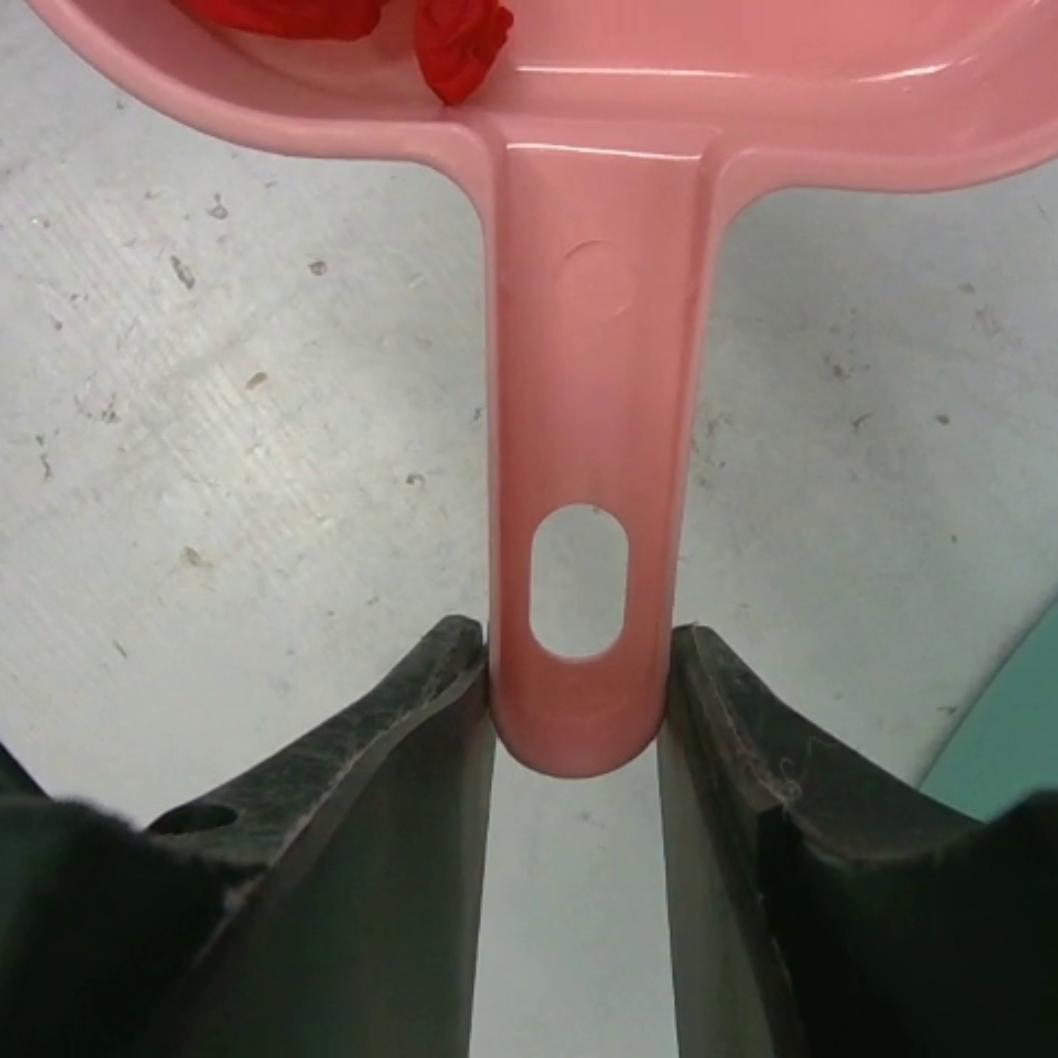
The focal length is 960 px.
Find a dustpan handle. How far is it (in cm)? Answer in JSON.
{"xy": [598, 241], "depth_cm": 11.3}
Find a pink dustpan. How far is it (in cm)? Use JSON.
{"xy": [662, 109], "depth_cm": 12.2}
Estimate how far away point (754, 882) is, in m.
0.079
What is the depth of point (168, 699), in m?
0.339
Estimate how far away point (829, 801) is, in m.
0.079
